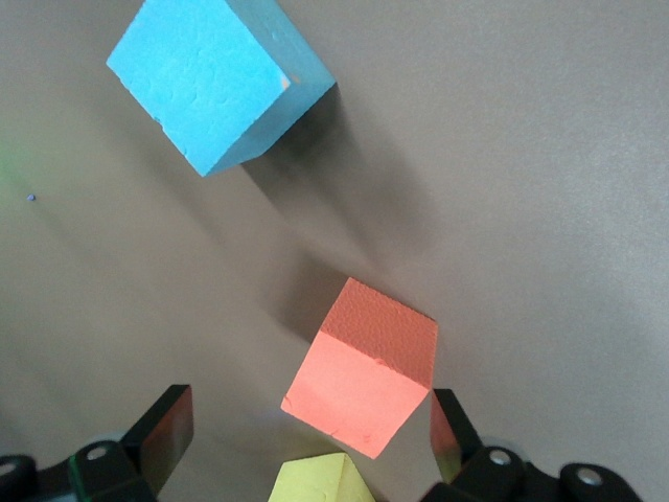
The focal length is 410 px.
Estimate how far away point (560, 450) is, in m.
0.249
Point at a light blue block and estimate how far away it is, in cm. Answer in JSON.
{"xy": [224, 72], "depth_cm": 15.5}
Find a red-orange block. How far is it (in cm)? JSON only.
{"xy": [363, 379], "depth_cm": 19.8}
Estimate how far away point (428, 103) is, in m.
0.193
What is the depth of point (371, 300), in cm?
23.1
